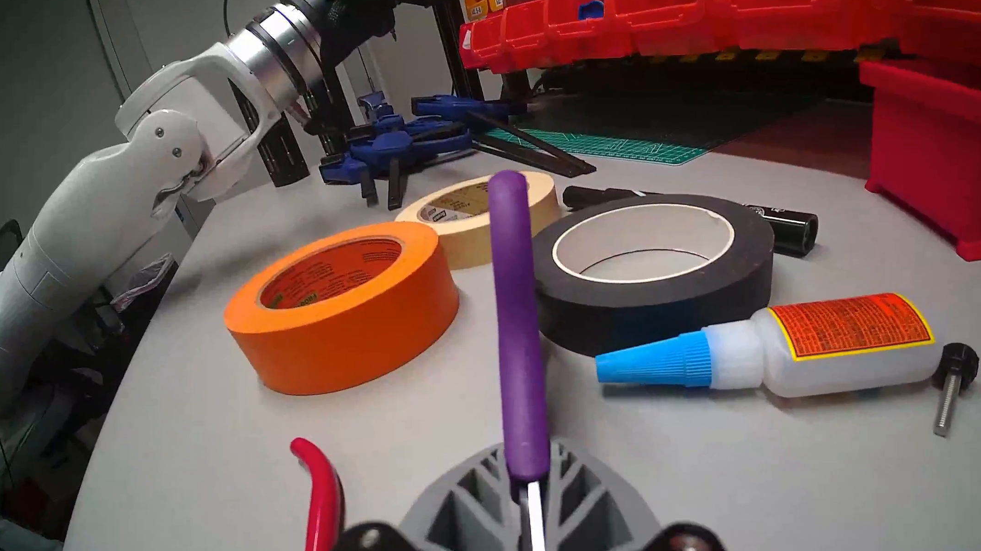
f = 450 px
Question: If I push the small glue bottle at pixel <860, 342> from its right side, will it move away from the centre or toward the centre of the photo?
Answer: toward the centre

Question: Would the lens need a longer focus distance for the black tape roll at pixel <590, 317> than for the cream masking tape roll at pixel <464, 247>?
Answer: no

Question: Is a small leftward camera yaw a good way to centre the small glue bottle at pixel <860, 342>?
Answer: no

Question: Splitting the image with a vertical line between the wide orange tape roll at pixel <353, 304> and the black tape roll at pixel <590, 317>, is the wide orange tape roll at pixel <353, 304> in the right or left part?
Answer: left

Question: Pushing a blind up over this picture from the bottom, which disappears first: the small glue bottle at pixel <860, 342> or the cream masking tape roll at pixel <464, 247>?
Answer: the small glue bottle

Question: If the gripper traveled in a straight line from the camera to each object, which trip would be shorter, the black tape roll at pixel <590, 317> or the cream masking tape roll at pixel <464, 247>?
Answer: the black tape roll

